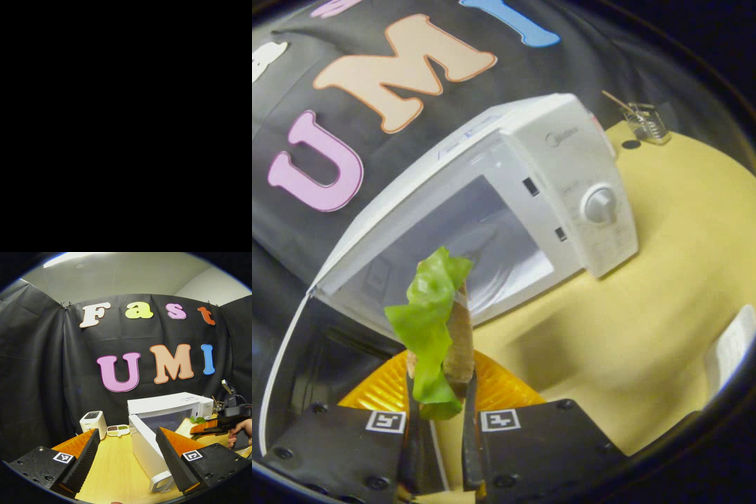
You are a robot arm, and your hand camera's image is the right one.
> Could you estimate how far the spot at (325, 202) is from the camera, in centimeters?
44.2 cm
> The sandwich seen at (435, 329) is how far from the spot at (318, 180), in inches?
23.1 in
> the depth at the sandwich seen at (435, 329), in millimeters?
97 mm
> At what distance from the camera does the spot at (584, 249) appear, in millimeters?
256 mm
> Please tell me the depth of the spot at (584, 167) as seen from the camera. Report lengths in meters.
0.184 m
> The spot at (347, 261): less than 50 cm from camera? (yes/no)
yes
